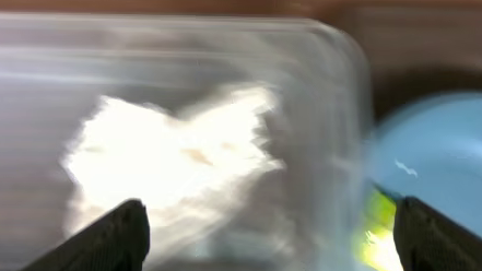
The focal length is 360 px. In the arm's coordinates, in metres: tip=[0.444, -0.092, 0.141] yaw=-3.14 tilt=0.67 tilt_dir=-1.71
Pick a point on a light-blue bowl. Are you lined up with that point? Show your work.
Light-blue bowl: at (470, 151)
Spot straight below the gripper: (242, 187)
Gap right in the image ≈ 0.156 m
Gap up in the image ≈ 0.024 m
Image right, in the arm's axes = (cos(yaw), sin(yaw)) = (cos(-3.14), sin(-3.14)) = (-1.000, -0.002)
Image up, in the arm's axes = (-sin(yaw), cos(yaw)) = (0.002, -1.000)
Move = gap right × image right + gap up × image up = 0.156 × (-1.000, -0.002) + 0.024 × (0.002, -1.000) = (-0.156, -0.024) m
Target = tip + move = (0.444, -0.092) + (-0.156, -0.024) = (0.288, -0.116) m
Distance to move = √((-0.156)² + (-0.024)²) = 0.158 m
Lined up (within 0.02 m)? 0.158 ≥ 0.02, so no
